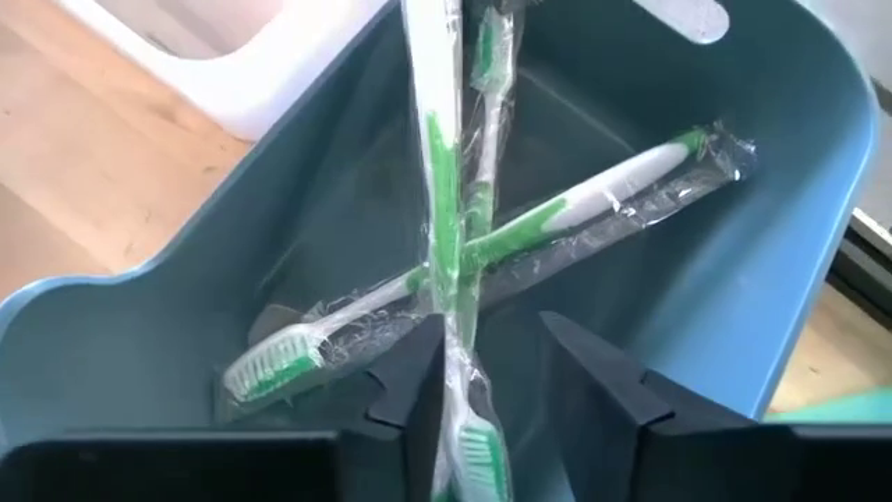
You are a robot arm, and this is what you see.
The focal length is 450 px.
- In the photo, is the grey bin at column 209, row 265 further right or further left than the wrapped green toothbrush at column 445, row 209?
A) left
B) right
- A) left
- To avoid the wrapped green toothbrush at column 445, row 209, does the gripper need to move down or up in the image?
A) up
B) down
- B) down
